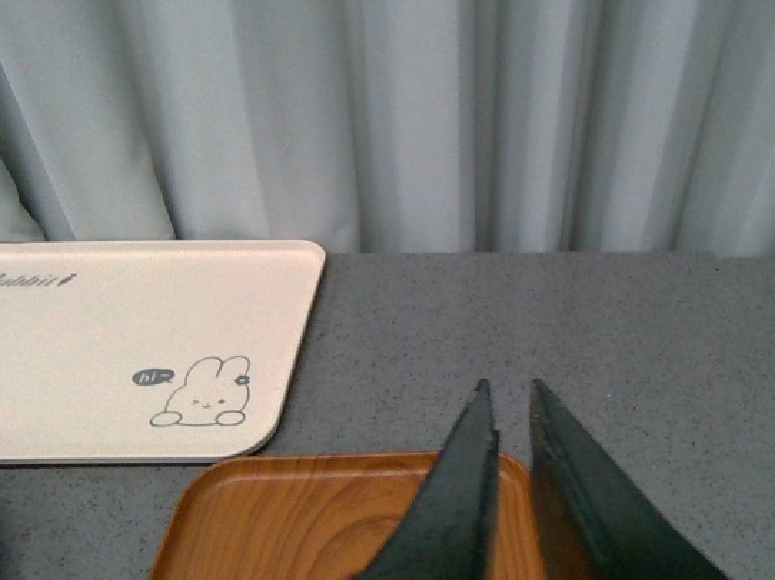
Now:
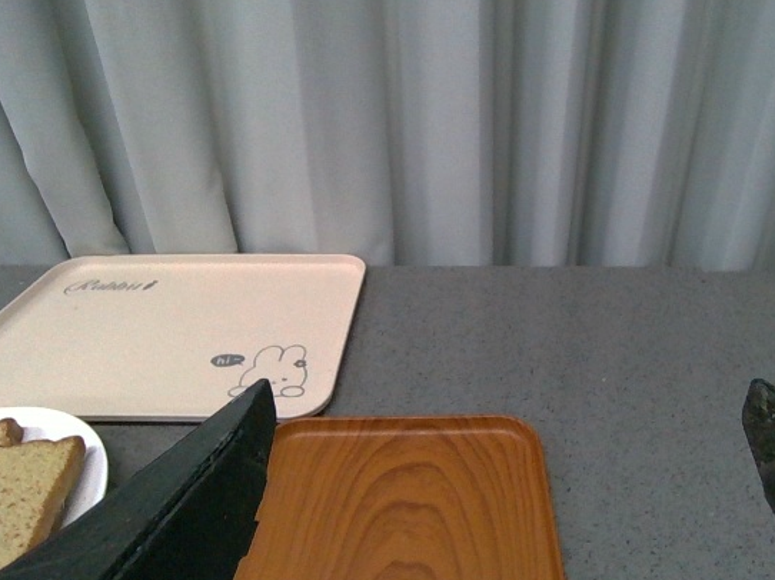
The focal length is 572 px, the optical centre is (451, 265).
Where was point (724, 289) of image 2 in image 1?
[740, 279]
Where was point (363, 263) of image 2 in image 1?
[323, 250]
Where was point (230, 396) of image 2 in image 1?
[153, 426]
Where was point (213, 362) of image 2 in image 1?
[135, 379]
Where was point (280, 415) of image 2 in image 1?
[213, 452]
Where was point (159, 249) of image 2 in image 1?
[78, 234]
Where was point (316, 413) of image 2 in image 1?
[258, 448]
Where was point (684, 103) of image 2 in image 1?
[701, 61]
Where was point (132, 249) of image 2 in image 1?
[47, 233]
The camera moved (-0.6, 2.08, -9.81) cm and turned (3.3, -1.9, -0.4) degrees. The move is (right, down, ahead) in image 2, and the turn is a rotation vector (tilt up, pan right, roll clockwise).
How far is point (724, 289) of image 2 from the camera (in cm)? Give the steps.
In image 1: (740, 279)
Lens distortion: small
With the camera's turn undone = (740, 279) rotated by (-3.3, 1.9, 0.4) degrees = (765, 315)
Shift in x = 765 - 724 = 41 px
Pixels from centre = 765 - 451 = 314 px
Depth = (focal length * move right - pixels from centre * move ahead) / shift = (572 * (-0.6) - 314 * (-9.81)) / 41 = (-343.2 - (-3080.34)) / 41 = 2737.14 / 41 = 66.8 cm
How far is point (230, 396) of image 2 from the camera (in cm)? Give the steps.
In image 1: (153, 426)
Lens distortion: small
With the camera's turn undone = (153, 426) rotated by (-3.3, 1.9, 0.4) degrees = (170, 457)
Shift in y = 457 - 396 = 61 px
Pixels from centre = 457 - 265 = 192 px
Depth = (focal length * move down - pixels from centre * move ahead) / shift = (572 * 2.08 - 192 * (-9.81)) / 61 = (1189.76 - (-1883.52)) / 61 = 3073.28 / 61 = 50.4 cm
